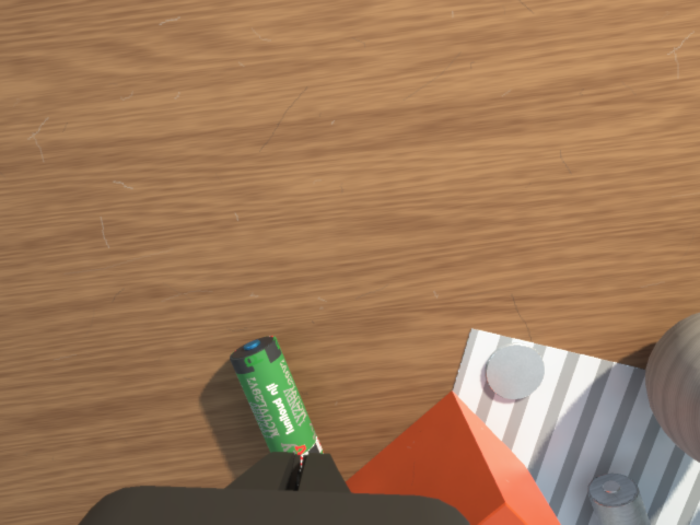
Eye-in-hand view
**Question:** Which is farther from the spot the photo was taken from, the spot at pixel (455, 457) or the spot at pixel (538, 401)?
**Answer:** The spot at pixel (538, 401)

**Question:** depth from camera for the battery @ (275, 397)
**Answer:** 0.171 metres

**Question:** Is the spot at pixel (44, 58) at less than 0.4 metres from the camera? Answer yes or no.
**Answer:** Yes

